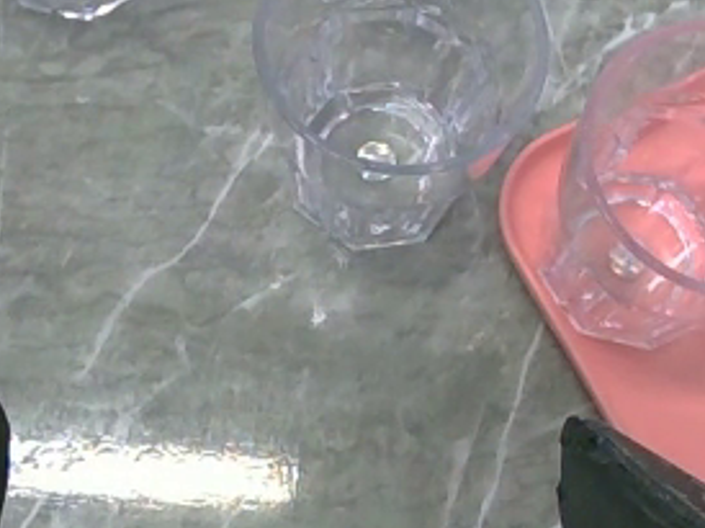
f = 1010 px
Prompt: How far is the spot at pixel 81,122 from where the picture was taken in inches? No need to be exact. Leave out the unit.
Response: 15

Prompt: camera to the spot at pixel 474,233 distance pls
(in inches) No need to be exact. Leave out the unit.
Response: 14

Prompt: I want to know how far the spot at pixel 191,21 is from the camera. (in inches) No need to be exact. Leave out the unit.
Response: 15

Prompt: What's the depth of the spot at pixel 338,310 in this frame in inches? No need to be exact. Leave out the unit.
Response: 14

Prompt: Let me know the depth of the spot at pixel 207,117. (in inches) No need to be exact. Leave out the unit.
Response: 15

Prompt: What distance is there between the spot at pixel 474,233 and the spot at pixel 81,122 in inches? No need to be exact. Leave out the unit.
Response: 6

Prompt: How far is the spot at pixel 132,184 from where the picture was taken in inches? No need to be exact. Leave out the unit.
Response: 14

